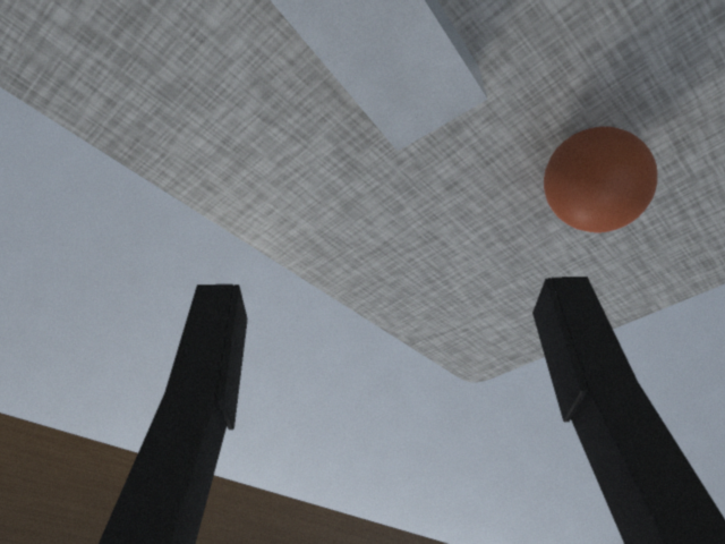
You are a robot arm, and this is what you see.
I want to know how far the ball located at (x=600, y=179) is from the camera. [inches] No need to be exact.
approximately 9 inches
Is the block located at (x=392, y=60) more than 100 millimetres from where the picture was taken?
yes
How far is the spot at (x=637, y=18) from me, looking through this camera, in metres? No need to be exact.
approximately 0.21 metres
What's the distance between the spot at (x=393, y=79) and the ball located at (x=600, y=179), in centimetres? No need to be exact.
approximately 9 centimetres
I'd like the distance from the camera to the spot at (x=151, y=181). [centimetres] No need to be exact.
approximately 26 centimetres
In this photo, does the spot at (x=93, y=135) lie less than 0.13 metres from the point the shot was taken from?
no
